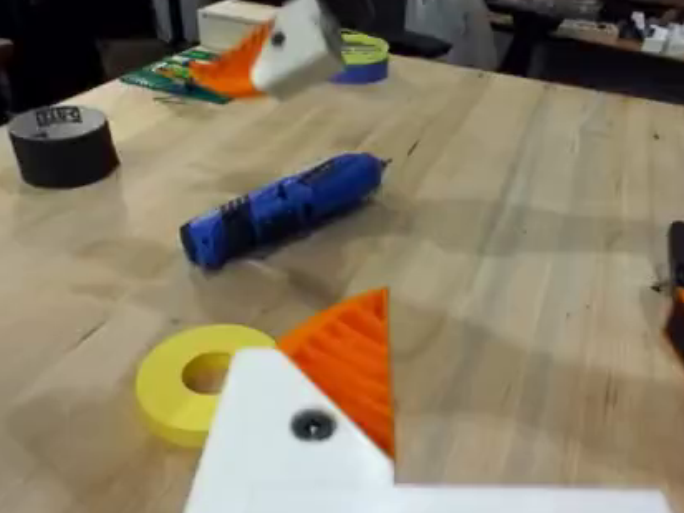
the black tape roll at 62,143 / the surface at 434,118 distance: 43.0cm
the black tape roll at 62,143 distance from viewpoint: 56.4cm
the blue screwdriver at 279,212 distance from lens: 50.4cm
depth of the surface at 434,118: 77.2cm
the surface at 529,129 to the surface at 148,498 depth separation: 44.0cm
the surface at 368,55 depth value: 87.4cm
